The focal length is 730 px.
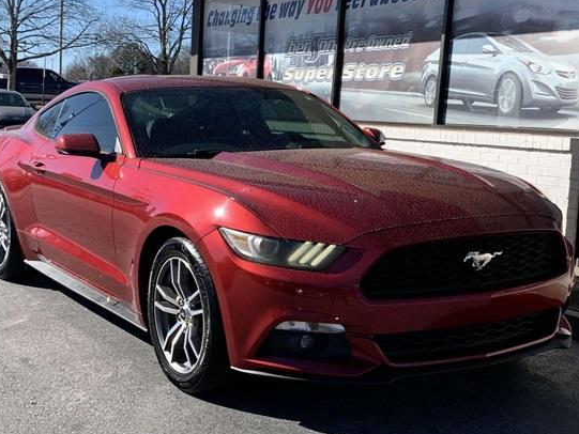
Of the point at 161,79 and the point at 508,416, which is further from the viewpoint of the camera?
the point at 161,79

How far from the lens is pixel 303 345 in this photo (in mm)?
3061

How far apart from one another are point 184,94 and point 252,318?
1.97 metres

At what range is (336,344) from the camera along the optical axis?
3042 millimetres

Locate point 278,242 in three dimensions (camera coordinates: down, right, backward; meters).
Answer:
(0.11, -0.05, -3.06)

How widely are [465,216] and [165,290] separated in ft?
4.97

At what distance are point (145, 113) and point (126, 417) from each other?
1.85 metres

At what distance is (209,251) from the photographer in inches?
128

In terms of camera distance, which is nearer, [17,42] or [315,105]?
[315,105]

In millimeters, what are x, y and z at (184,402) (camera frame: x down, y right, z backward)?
(892, -504, -3487)

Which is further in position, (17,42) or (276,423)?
(17,42)

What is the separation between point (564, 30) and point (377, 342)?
519cm

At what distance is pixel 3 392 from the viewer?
11.8ft

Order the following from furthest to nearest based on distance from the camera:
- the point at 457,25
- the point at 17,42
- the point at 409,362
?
the point at 17,42 > the point at 457,25 > the point at 409,362

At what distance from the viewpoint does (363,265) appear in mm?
2984

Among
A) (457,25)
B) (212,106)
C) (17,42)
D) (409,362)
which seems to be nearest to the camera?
(409,362)

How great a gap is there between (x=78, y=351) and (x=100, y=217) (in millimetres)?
784

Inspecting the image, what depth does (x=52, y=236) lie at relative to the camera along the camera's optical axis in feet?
16.0

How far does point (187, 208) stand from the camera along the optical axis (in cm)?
343

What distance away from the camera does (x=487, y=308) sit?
317 centimetres

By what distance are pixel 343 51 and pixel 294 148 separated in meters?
5.91

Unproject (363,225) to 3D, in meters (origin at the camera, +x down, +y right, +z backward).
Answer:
(0.03, 0.31, -3.07)

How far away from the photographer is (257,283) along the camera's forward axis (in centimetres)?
305
